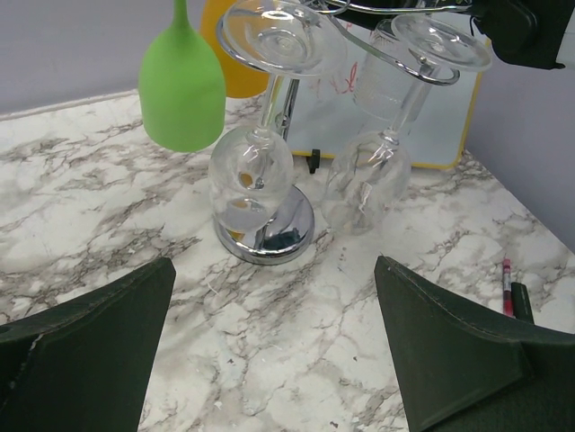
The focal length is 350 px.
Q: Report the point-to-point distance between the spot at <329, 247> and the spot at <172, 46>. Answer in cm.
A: 33.9cm
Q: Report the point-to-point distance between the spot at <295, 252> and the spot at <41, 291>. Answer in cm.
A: 31.8cm
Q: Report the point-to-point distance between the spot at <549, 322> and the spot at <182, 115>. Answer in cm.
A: 57.7cm
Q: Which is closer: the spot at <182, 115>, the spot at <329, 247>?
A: the spot at <182, 115>
